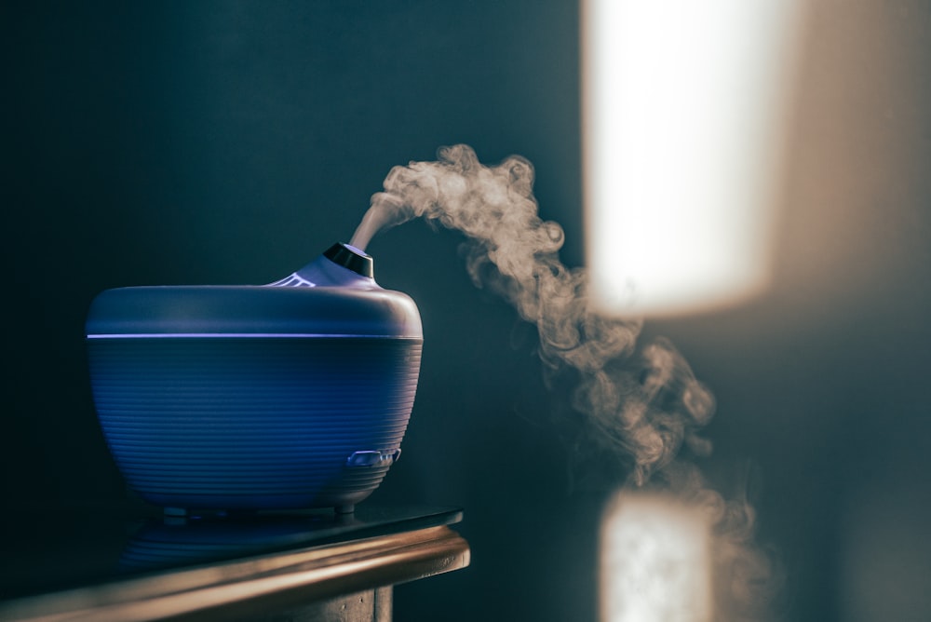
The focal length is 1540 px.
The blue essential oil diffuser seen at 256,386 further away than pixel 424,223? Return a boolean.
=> False
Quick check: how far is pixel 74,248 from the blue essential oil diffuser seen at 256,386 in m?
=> Approximately 0.335 m.
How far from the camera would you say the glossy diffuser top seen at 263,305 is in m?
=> Approximately 0.765 m.
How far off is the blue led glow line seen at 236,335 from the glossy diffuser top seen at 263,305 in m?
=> Approximately 0.020 m.
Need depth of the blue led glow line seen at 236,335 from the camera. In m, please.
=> Approximately 0.761 m.
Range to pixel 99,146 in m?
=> Approximately 1.054 m.
